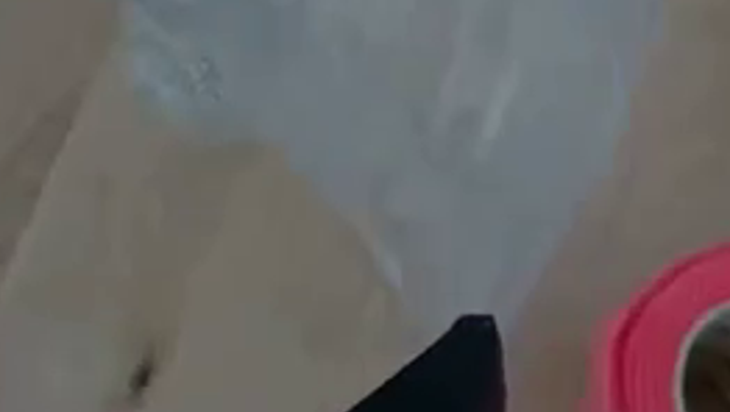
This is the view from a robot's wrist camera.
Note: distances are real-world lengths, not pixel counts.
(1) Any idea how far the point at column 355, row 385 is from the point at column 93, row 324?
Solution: around 2.3 in
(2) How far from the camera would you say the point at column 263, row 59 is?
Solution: around 8.8 in
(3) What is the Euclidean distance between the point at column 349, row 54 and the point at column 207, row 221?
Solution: around 2.0 in
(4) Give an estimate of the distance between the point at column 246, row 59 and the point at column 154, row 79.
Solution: around 0.9 in
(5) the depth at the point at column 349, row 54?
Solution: around 8.6 in
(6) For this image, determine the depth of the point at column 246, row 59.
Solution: around 8.8 in
